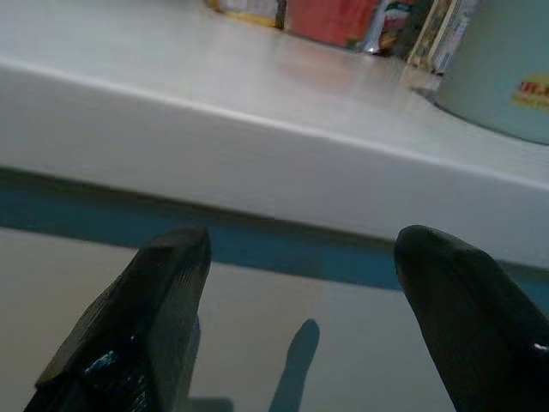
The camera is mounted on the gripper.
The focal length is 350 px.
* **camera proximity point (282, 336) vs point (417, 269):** Point (417, 269)
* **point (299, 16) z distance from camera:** 16.5 inches
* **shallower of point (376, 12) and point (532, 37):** Point (532, 37)
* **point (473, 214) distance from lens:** 4.9 inches
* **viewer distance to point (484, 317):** 2.5 inches
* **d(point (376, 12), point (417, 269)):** 17.0 inches
